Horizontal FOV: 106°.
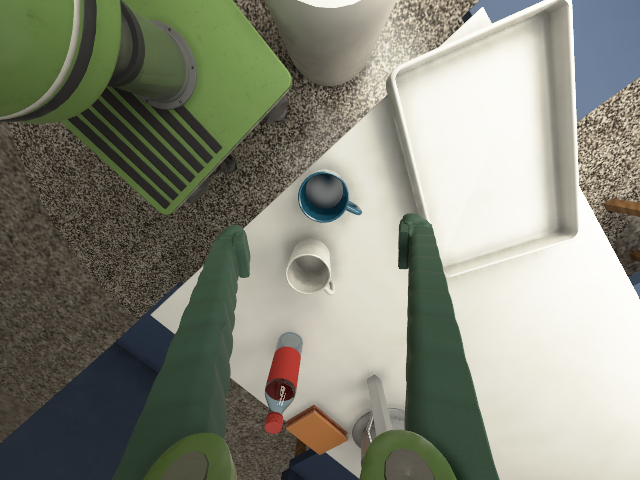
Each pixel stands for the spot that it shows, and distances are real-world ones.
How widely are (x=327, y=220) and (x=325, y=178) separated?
0.111 meters

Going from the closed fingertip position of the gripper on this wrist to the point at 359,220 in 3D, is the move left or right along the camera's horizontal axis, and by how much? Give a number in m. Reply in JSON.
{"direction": "right", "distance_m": 0.085}

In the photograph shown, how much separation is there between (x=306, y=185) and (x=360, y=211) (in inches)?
5.23

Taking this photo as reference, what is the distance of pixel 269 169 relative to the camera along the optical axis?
122.1cm

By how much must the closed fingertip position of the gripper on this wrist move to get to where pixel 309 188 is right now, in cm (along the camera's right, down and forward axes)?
(-2.4, -10.7, 27.4)

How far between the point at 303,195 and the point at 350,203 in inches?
3.84

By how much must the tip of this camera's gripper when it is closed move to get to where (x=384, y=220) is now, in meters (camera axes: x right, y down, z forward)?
(0.139, -0.042, 0.298)

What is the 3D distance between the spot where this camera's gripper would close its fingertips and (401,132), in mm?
321

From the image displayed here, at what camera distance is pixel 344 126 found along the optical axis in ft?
3.748

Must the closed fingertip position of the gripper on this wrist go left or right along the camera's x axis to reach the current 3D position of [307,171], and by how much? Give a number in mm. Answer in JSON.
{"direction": "left", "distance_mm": 28}

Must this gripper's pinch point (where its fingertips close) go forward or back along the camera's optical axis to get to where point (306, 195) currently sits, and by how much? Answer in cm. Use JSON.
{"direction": "forward", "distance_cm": 27.7}

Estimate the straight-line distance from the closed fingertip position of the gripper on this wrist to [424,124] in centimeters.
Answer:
37.1

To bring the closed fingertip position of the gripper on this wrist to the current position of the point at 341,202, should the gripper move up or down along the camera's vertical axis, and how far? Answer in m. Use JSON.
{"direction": "up", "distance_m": 0.074}

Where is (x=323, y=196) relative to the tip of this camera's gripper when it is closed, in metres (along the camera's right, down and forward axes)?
(0.005, -0.091, 0.279)

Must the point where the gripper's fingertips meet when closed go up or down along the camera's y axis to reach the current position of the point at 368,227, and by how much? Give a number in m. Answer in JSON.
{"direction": "up", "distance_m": 0.027}

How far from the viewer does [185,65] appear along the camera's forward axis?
2.027ft

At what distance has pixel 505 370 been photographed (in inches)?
26.01

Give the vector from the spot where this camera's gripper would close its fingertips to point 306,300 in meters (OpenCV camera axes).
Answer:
(-0.036, 0.153, 0.374)

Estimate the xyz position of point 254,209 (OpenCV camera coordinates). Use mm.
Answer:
(-350, -163, 1293)

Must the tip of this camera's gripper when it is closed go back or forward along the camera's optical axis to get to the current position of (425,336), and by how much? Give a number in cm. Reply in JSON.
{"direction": "back", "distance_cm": 14.8}
